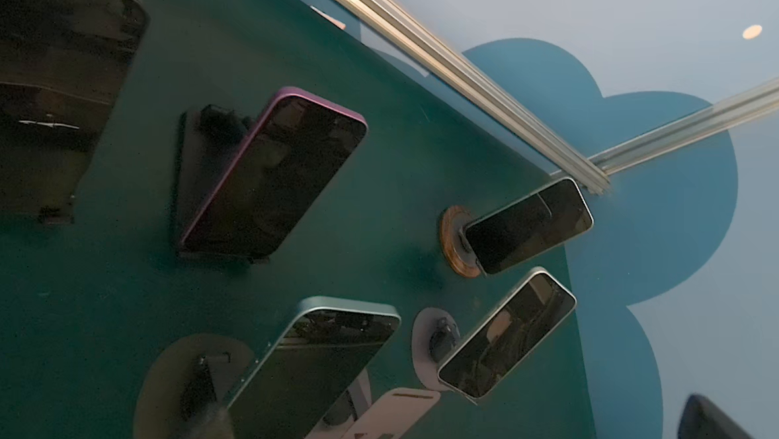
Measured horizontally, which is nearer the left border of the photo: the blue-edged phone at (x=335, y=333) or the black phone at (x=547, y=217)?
the blue-edged phone

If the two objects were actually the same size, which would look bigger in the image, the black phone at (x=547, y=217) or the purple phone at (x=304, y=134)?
the purple phone

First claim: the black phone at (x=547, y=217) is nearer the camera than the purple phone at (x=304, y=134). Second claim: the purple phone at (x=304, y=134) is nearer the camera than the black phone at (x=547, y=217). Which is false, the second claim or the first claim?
the first claim

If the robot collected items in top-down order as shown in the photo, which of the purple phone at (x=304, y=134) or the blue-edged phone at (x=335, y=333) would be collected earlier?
the purple phone

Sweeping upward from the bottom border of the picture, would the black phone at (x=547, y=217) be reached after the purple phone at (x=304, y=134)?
no

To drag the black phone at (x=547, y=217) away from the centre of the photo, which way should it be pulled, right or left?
right

